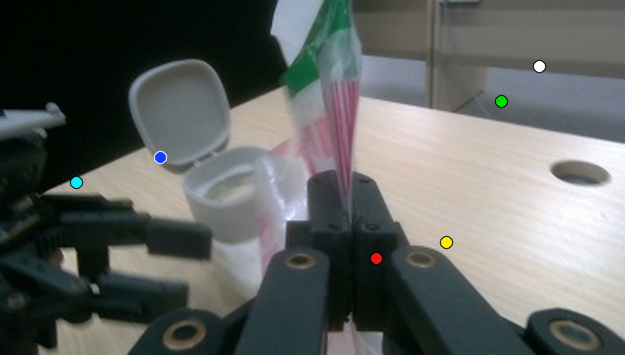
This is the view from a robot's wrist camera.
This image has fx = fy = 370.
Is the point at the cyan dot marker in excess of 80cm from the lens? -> No
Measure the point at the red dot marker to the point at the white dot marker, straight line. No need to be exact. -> Around 173cm
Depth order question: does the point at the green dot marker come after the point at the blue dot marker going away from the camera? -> Yes
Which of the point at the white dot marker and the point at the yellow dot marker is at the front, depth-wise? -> The point at the yellow dot marker
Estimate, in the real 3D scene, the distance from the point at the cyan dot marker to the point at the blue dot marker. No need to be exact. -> Around 34cm
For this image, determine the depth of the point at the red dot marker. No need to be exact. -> Around 8cm
